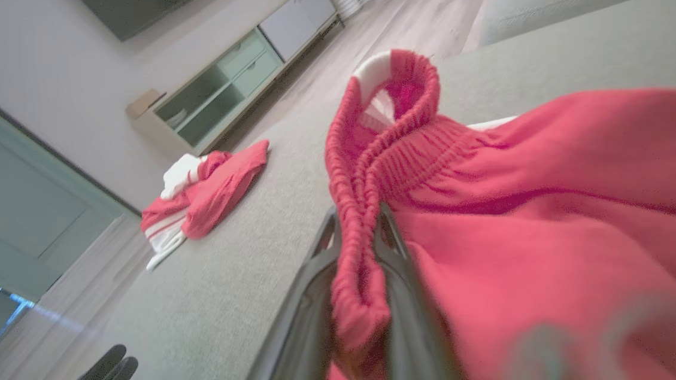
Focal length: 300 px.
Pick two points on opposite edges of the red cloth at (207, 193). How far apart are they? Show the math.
Actual size ~ 17.6 cm
Edge pixels: (170, 225), (268, 143)
Size in pixels = sqrt((268 - 170)**2 + (225 - 143)**2) = 128 px
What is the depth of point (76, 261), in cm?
226.6
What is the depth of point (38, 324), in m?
1.87
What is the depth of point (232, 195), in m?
0.36
